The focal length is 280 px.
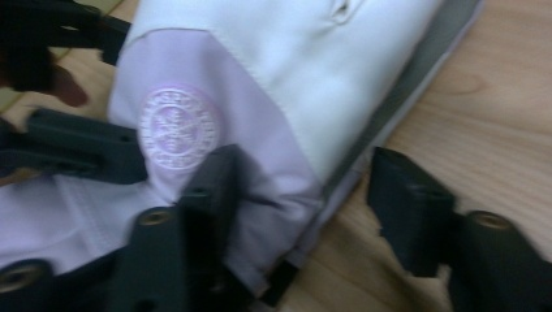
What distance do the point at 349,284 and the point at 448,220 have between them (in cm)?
5.1

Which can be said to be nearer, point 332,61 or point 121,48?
point 332,61

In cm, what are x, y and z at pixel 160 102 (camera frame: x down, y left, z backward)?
(-1.7, 3.5, -8.7)

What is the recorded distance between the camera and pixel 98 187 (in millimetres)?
99

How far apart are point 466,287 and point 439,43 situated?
9.9cm

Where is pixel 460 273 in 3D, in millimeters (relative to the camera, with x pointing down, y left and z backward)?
(26, -40, -61)

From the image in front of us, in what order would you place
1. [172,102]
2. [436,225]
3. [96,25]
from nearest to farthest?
[436,225]
[172,102]
[96,25]

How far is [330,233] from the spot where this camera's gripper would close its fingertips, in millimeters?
28

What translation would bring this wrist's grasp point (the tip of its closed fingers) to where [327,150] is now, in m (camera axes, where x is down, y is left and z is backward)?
(-0.008, -0.006, 0.030)

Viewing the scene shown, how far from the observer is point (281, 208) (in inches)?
3.24

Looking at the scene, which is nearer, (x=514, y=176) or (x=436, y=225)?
(x=436, y=225)

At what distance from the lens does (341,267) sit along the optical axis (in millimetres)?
107

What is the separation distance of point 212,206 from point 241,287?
0.114ft

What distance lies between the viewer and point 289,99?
0.082m

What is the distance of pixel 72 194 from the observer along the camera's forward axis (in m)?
0.098

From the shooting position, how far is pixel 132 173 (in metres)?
0.093

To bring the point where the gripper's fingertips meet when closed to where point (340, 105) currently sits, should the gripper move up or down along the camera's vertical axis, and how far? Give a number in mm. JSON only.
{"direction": "up", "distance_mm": 21}

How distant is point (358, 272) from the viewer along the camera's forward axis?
105 millimetres

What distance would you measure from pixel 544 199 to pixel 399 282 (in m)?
0.058

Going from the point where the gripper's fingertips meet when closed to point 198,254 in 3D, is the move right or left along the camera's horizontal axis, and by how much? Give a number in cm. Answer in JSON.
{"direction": "left", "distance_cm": 2.7}

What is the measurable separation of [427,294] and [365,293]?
2.1 centimetres

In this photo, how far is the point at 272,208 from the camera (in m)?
0.083

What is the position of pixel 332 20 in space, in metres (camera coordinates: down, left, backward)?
(-0.040, -0.017, -0.082)

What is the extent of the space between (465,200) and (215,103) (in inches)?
3.78

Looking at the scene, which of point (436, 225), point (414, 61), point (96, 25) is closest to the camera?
point (436, 225)

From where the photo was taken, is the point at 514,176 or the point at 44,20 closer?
the point at 514,176

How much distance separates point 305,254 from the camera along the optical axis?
0.110m
